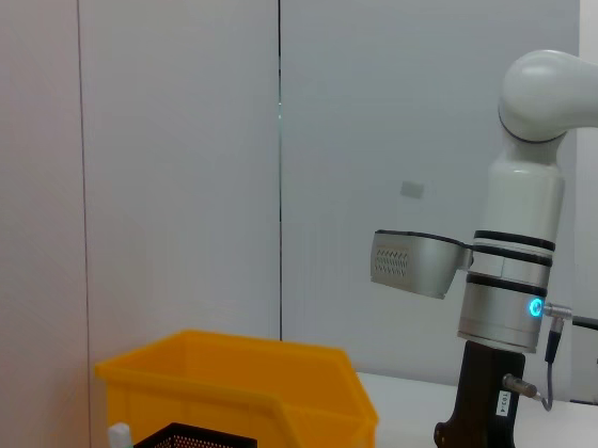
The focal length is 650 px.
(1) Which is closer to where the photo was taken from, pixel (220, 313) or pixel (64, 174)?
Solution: Of pixel (220, 313) and pixel (64, 174), the camera is closer to pixel (64, 174).
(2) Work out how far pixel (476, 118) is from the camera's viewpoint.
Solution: Pixel (476, 118) has a depth from the camera of 88 cm.
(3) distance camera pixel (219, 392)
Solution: Seen from the camera, pixel (219, 392) lies at a depth of 51 cm.
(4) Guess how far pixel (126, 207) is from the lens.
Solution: The camera sees pixel (126, 207) at a depth of 67 cm.
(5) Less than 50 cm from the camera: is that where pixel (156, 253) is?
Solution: Nope
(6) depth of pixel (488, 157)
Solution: Looking through the camera, pixel (488, 157) is about 87 cm away.
